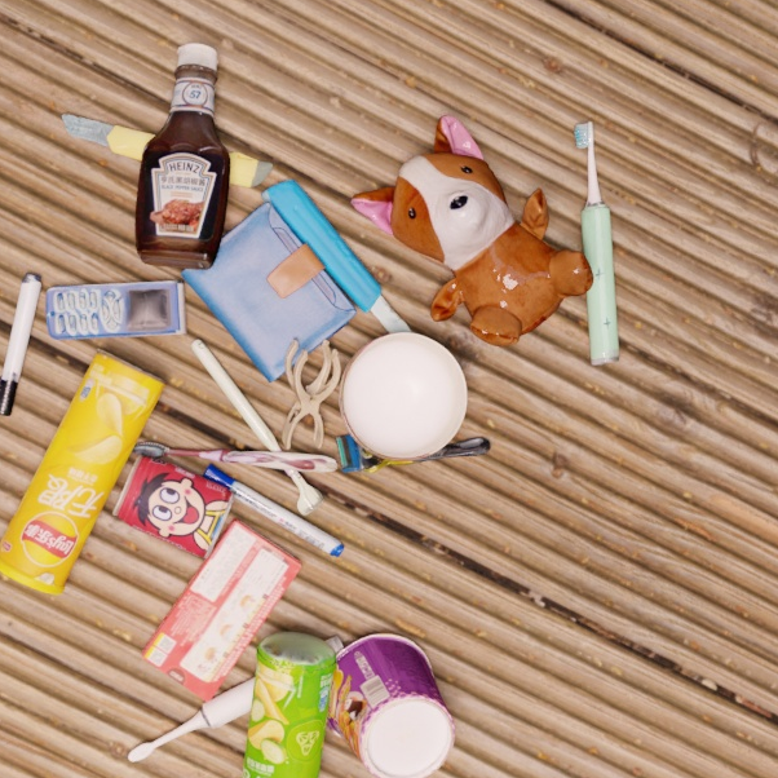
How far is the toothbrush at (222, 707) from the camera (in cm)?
108.3
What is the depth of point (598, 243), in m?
1.076
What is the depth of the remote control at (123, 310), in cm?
107.1
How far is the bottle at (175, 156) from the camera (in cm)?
104.7
